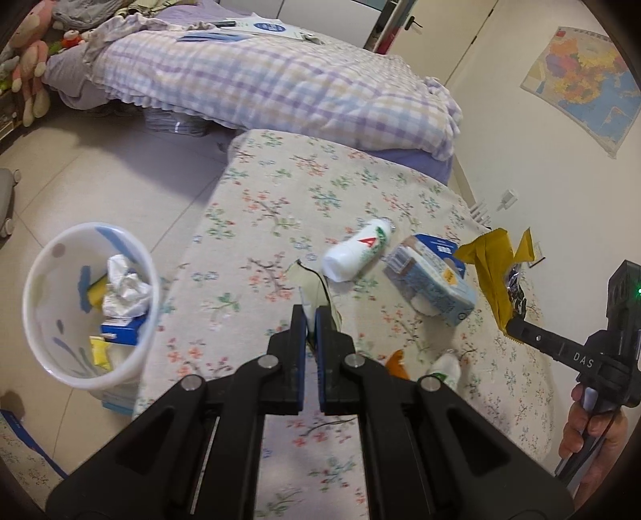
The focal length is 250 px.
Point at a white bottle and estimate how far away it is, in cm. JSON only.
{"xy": [348, 257], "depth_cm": 24.1}
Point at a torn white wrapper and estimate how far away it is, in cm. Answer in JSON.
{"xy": [127, 299], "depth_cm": 23.2}
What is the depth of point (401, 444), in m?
0.042
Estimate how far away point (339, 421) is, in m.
0.178
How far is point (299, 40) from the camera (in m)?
0.621
